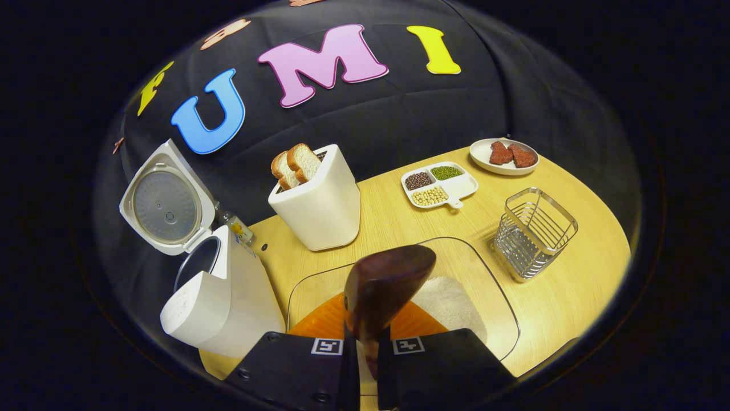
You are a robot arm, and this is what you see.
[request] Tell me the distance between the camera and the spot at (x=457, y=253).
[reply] 25.3 cm
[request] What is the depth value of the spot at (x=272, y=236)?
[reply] 47.2 cm
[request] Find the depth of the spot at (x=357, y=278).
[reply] 6.6 cm
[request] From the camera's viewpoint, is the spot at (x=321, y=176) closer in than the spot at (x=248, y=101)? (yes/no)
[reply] yes
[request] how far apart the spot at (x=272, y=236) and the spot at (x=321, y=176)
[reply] 31.3 cm
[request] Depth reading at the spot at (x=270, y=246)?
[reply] 43.6 cm
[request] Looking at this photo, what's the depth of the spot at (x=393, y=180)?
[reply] 47.8 cm
